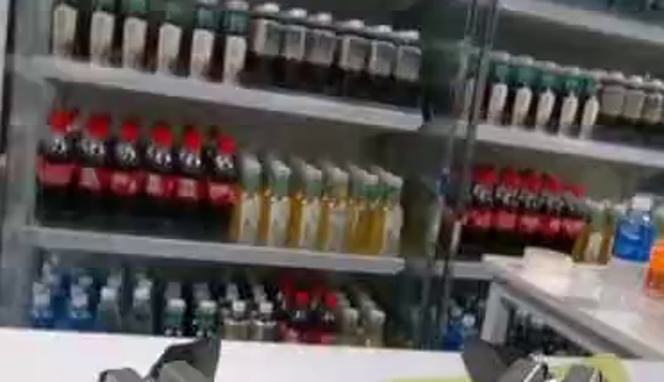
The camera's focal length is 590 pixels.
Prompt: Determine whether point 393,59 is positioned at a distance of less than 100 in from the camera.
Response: yes

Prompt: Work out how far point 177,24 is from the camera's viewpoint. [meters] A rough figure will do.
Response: It's 1.31 m away.

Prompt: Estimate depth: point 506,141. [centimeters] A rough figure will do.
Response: It's roughly 156 cm from the lens.

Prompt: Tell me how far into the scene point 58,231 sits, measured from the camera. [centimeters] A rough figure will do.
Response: 125 cm from the camera.

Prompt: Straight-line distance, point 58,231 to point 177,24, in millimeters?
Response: I'd say 526 mm.

